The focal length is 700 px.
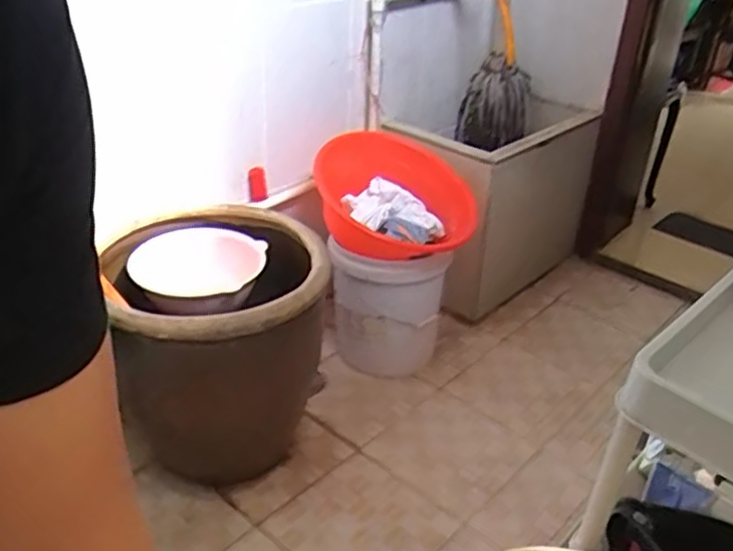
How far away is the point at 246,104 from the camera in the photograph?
1.713 meters

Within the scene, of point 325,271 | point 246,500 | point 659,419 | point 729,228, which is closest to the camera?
point 659,419

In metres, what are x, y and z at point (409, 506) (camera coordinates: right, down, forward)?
(0.087, 0.469, 1.421)

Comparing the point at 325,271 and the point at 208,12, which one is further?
the point at 208,12

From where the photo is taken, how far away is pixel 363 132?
1.877 metres

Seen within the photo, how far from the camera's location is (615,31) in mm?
2025

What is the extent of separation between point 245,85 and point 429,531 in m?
1.109

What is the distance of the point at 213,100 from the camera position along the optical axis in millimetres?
1702

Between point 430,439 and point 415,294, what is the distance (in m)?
0.346

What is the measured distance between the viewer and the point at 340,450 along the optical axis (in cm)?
164.7

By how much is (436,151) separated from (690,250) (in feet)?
3.152

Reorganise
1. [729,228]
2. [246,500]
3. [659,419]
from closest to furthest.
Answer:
1. [659,419]
2. [246,500]
3. [729,228]

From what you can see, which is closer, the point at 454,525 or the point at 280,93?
the point at 454,525

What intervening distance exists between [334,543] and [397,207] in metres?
0.836

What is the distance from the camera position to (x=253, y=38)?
1708 mm

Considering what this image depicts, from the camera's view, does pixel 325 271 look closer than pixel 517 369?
Yes

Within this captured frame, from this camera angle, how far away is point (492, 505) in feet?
4.728

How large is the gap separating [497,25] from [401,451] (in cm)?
125.6

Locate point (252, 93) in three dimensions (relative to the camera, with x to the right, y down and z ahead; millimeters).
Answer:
(-281, -450, 1723)

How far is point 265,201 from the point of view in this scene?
70.81 inches

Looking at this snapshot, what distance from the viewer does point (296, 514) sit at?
145.5cm

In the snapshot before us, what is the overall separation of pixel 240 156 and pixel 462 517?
3.218 ft

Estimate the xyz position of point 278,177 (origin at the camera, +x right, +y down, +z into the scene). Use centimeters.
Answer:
(-22.1, -24.6, 175.7)
